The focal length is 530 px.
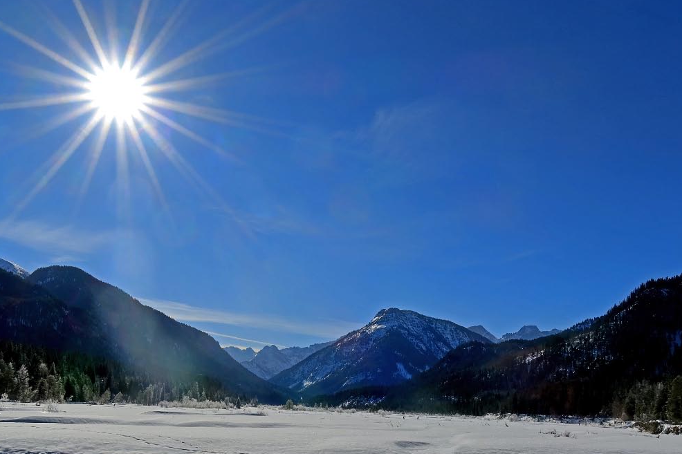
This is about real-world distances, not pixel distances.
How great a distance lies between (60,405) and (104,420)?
2706cm

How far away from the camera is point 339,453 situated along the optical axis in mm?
27170

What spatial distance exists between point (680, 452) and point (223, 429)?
31131mm

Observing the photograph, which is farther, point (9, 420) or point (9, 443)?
point (9, 420)

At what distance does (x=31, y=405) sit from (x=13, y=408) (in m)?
9.18

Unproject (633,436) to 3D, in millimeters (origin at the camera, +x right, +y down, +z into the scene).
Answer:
(27318, 19625, 48974)

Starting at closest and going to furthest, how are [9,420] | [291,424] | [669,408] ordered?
[9,420]
[291,424]
[669,408]

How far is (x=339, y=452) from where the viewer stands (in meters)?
27.3

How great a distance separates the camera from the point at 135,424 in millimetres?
38654

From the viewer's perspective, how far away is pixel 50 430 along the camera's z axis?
30.3 metres

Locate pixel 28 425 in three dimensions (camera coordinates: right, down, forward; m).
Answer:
(-20.15, 12.79, 33.26)

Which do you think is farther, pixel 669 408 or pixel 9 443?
pixel 669 408

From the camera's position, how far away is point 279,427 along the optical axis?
43.6 meters

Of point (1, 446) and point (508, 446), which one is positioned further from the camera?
point (508, 446)

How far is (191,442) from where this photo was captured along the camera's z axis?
2923 centimetres

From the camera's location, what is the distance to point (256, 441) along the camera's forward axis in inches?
1199

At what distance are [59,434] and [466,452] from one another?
22353 mm

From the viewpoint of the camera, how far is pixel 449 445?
3264 centimetres

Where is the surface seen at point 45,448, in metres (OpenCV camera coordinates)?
(-14.15, 10.62, 24.74)

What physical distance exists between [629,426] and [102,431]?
76485 millimetres

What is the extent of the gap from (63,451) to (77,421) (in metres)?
17.8

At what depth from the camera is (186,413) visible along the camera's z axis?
57.1m

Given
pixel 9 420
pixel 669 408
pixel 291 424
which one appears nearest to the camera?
pixel 9 420
